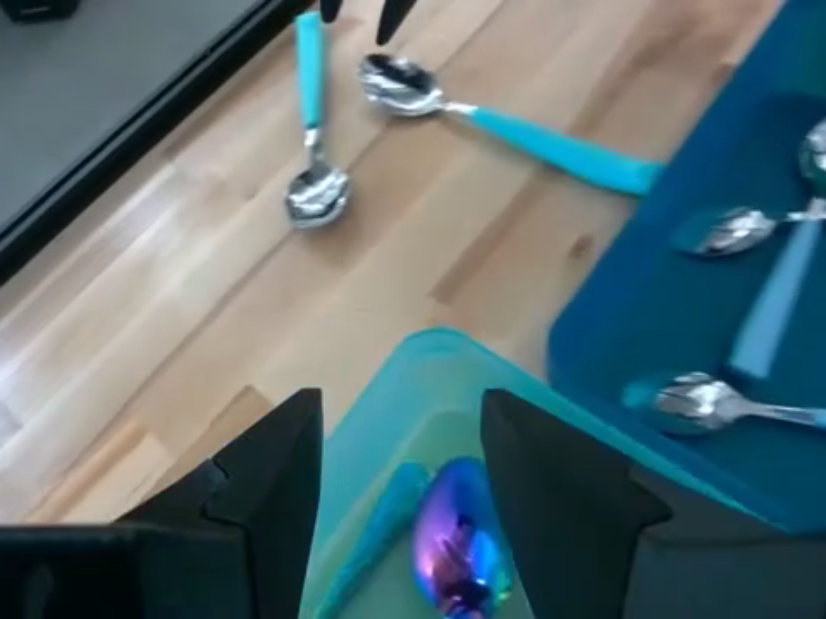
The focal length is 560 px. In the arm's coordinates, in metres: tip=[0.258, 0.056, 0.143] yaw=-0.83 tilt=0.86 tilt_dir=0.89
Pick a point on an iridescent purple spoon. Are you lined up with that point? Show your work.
Iridescent purple spoon: at (460, 542)
Spot straight below the gripper: (435, 517)
Gap right in the image ≈ 0.009 m
Gap up in the image ≈ -0.010 m
Image right, in the arm's axes = (cos(yaw), sin(yaw)) = (cos(-0.83), sin(-0.83)) = (0.675, -0.738)
Image up, in the arm's axes = (-sin(yaw), cos(yaw)) = (0.738, 0.675)
Move = gap right × image right + gap up × image up = 0.009 × (0.675, -0.738) + (-0.010) × (0.738, 0.675) = (-0.001, -0.013) m
New position = tip + move = (0.258, 0.056) + (-0.001, -0.013) = (0.257, 0.043) m
Distance to move = √((-0.001)² + (-0.013)²) = 0.013 m
Lined up (within 0.02 m)? 0.013 < 0.02, so yes
